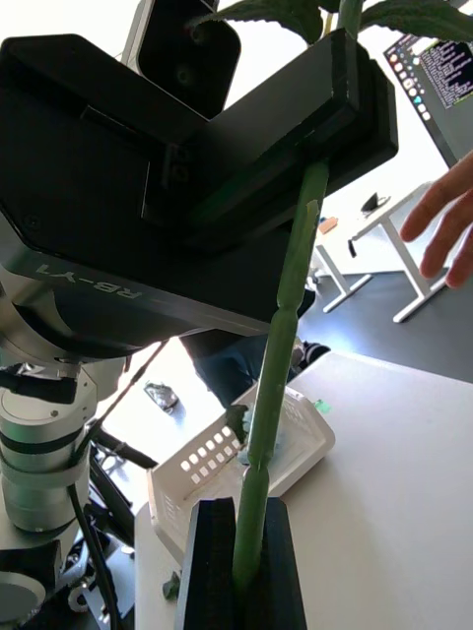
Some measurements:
The segment joining the white slotted box at (198, 473) and the surface at (451, 588) has a length of 597 mm.
The depth at the white slotted box at (198, 473) is 926 mm.
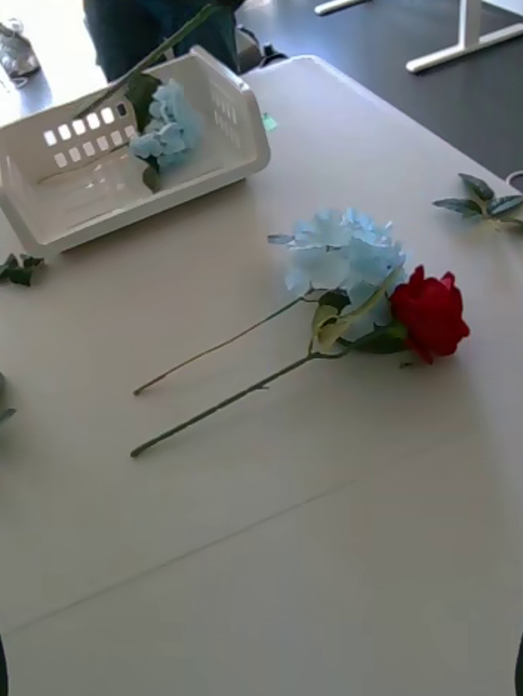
The segment joining the surface at (98, 671) and the blue flower at (166, 132) has a length of 703 mm.
The depth at the blue flower at (166, 132) is 852 mm.
